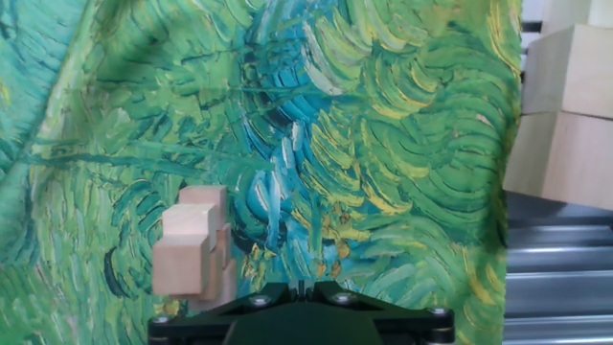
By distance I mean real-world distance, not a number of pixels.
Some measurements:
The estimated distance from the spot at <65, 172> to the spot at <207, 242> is 14.3 cm.
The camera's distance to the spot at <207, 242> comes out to 28.6 cm.
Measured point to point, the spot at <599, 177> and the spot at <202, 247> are 27.1 cm apart.
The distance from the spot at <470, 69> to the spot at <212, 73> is 20.6 cm.
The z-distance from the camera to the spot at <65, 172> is 34.1 cm.
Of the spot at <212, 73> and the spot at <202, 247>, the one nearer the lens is the spot at <202, 247>.
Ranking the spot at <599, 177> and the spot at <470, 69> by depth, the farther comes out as the spot at <470, 69>.
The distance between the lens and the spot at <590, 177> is 29.9 cm.
